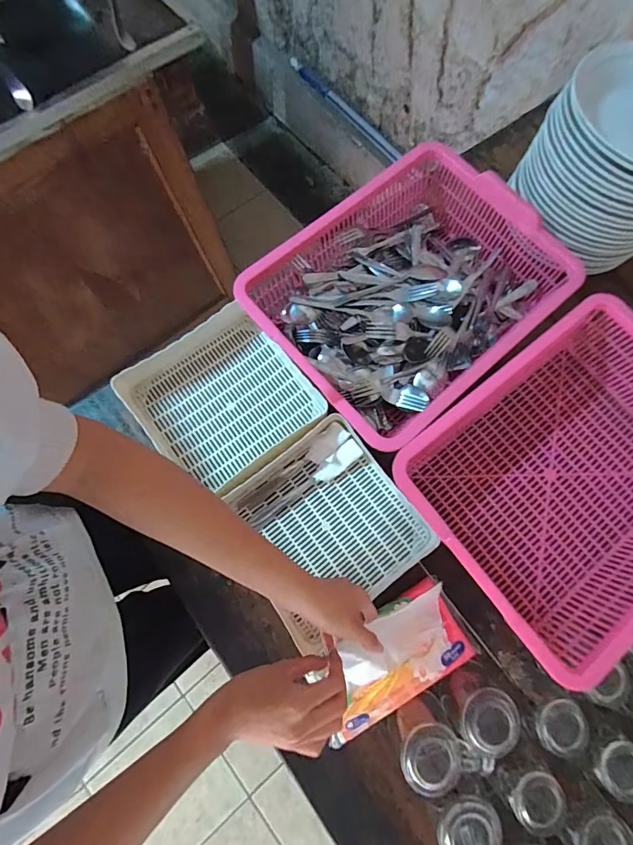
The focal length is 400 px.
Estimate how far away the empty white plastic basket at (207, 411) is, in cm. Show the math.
Endpoints: (154, 448), (281, 348)
Physical span ≈ 22.5 cm
Apparent span = √((281 − 154)² + (448 − 348)²) = 162 px
Depth = focal length × physical span / apparent span = 400 × 22.5 / 162 = 55.6 cm
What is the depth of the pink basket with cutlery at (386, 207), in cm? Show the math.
Endpoints: (309, 379), (512, 191)
Physical span ≈ 40.3 cm
Apparent span = √((512 − 309)² + (379 − 191)²) = 277 px
Depth = focal length × physical span / apparent span = 400 × 40.3 / 277 = 58.2 cm
